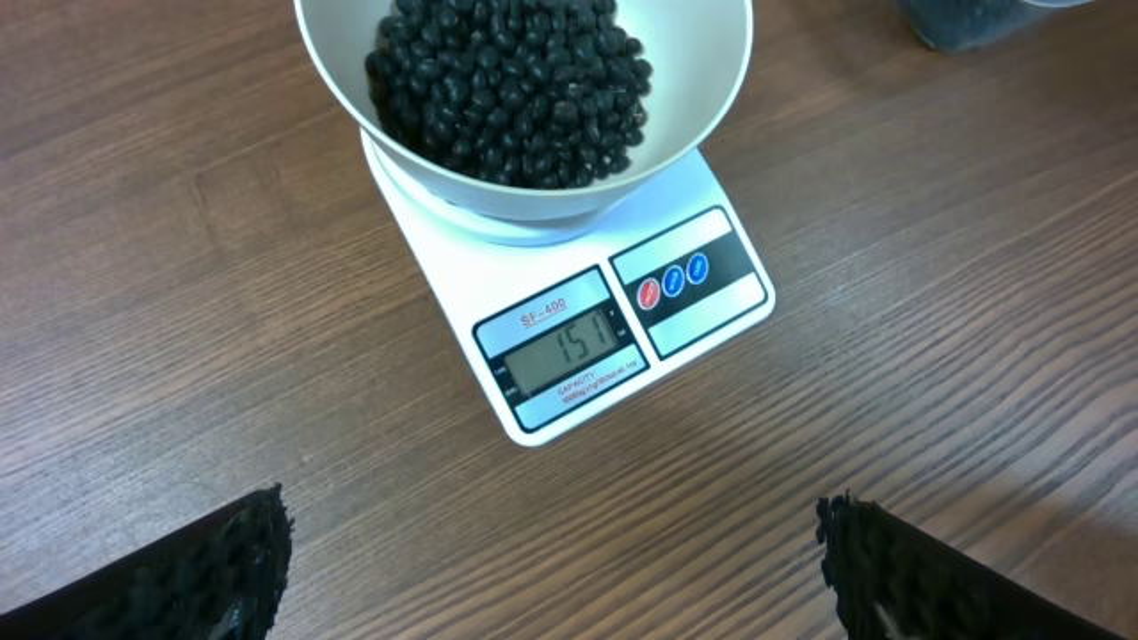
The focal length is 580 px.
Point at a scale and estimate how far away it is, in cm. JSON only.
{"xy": [591, 299], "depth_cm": 27.3}
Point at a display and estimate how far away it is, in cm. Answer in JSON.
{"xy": [575, 345], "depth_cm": 26.9}
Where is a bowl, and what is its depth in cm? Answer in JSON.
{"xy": [697, 34], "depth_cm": 24.9}
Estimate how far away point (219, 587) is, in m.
0.078
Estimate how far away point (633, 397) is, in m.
0.287
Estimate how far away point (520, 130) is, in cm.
24.0
